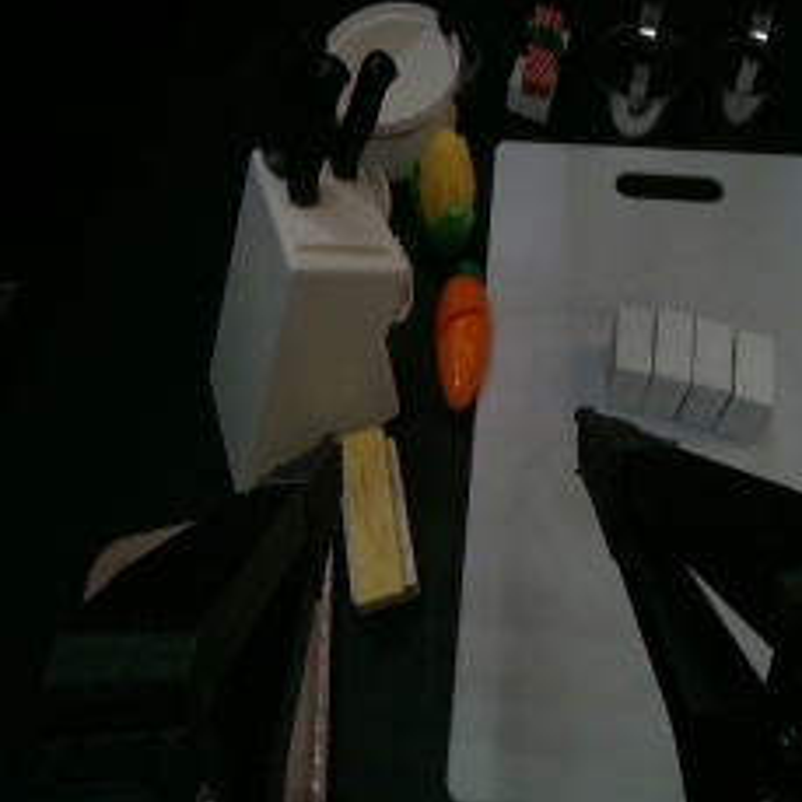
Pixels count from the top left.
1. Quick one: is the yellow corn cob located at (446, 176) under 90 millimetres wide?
yes
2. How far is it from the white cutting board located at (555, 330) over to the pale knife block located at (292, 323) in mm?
184
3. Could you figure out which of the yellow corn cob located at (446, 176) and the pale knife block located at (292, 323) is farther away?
yellow corn cob
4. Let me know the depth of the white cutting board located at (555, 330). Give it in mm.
373
